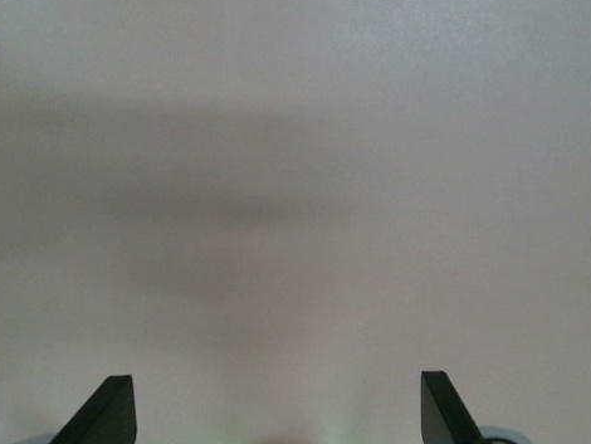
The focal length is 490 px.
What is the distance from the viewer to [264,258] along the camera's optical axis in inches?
24.99

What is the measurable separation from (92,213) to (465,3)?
51.6cm

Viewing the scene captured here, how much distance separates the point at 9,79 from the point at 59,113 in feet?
0.23

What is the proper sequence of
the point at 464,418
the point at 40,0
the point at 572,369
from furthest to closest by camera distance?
the point at 572,369 > the point at 40,0 > the point at 464,418

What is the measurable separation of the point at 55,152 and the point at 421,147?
45.1 cm

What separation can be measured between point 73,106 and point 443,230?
0.48 metres

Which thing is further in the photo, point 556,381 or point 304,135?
point 556,381

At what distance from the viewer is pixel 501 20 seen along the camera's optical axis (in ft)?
1.70

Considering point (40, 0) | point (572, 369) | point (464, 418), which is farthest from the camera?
point (572, 369)

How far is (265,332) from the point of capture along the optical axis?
0.67 meters

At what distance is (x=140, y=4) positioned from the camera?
0.55m

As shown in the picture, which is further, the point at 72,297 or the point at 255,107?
the point at 72,297

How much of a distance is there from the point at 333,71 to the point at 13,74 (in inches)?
15.10

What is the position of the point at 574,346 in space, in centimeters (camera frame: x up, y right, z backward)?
(-16.6, 37.1, -63.9)

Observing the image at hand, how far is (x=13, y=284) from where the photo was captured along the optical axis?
0.68 m

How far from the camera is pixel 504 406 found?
0.68m

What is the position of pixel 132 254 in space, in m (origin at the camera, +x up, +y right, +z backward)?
(-0.043, -0.214, -0.649)

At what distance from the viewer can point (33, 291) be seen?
0.68m

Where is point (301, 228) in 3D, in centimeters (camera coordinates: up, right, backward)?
(-0.7, 0.8, -61.7)

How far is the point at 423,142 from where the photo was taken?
0.57 meters

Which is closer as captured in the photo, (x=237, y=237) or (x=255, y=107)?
(x=255, y=107)

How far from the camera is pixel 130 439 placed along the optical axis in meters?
0.15

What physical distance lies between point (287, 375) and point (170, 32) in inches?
18.62
